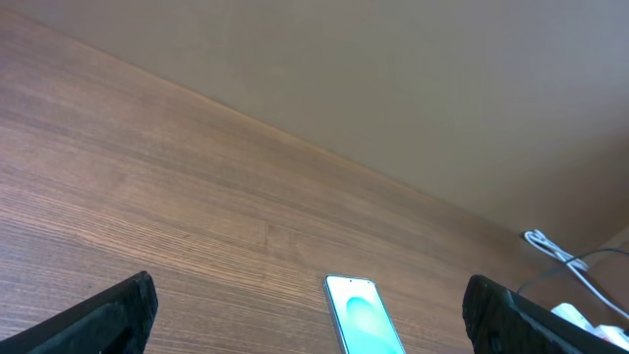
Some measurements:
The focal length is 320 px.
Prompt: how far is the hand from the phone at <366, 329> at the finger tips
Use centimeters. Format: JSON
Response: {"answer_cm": 26}

